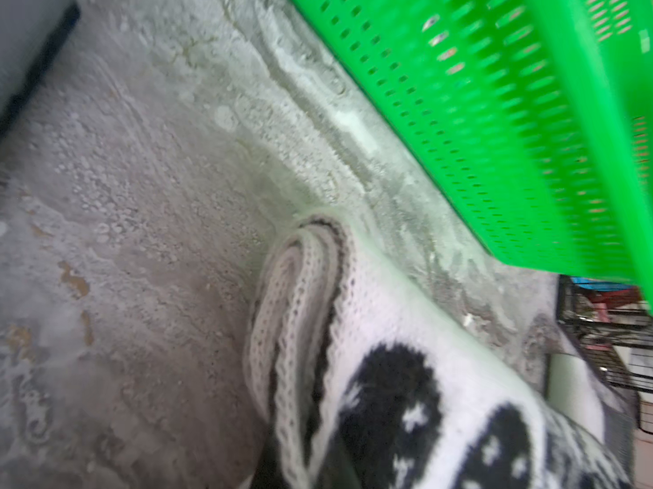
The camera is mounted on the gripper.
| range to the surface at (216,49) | 12.6 centimeters |
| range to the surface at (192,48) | 11.9 centimeters |
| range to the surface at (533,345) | 30.5 centimeters |
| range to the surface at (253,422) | 12.1 centimeters |
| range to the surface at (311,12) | 14.7 centimeters |
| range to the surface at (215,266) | 11.7 centimeters |
